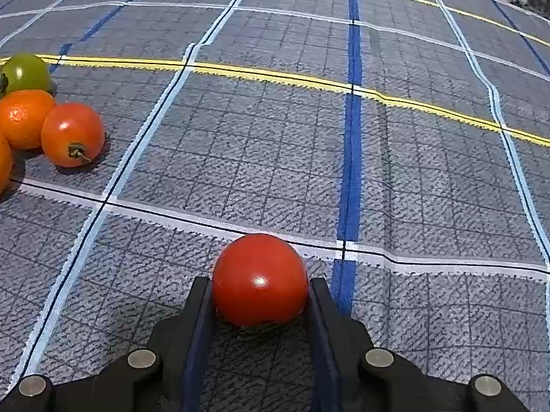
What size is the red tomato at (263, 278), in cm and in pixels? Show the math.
Physical size ≈ 2.8 cm
Opposite edges: (212, 285), (305, 273)
Size in pixels = √((305 − 212)² + (285 − 273)²) = 94 px
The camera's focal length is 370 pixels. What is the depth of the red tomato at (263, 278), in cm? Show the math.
Distance = focal length × physical size / size in pixels = 370 × 2.8 / 94 = 11.0 cm
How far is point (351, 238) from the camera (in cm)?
14.5
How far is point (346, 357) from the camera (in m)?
0.08
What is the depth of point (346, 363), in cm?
7.7
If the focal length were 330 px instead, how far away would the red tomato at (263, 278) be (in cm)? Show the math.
Distance = focal length × physical size / size in pixels = 330 × 2.8 / 94 = 9.8 cm
